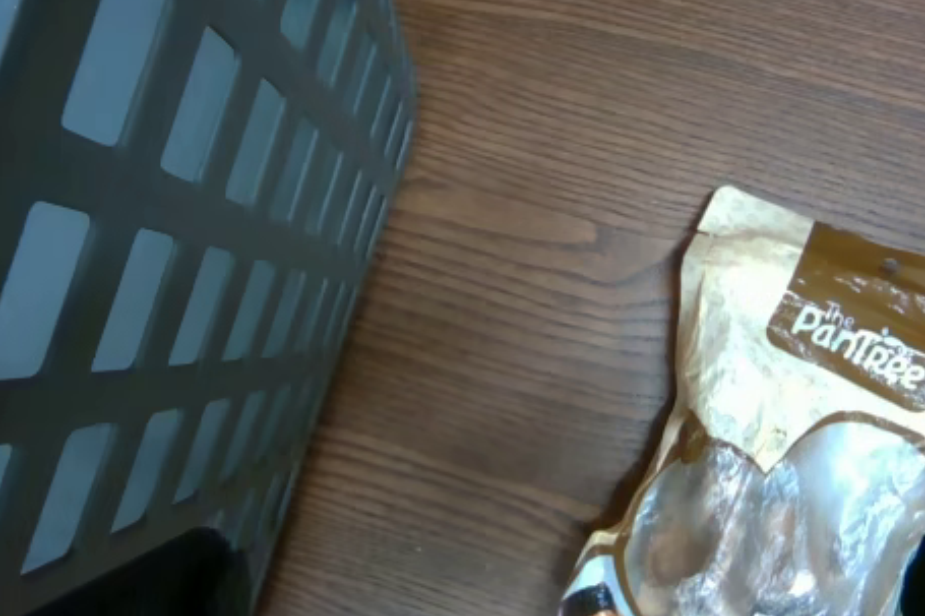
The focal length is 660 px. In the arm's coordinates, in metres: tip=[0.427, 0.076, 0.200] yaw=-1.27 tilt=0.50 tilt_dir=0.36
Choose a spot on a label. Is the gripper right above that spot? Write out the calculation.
Label: at (873, 310)
Going straight down, the gripper lands at: (565, 431)
Gap right in the picture ≈ 0.122 m
Gap up in the picture ≈ 0.053 m
Picture right, in the arm's axes = (cos(yaw), sin(yaw)) = (cos(-1.27), sin(-1.27)) = (0.296, -0.955)
Picture up, in the arm's axes = (-sin(yaw), cos(yaw)) = (0.955, 0.296)
Move = gap right * picture right + gap up * picture up = 0.122 * (0.296, -0.955) + 0.053 * (0.955, 0.296) = (0.087, -0.101) m
New position = tip + move = (0.427, 0.076) + (0.087, -0.101) = (0.514, -0.025) m
Length of the move = sqrt(0.087^2 + (-0.101)^2) = 0.133 m
Lined up (within 0.02 m)? 0.133 >= 0.02, so no
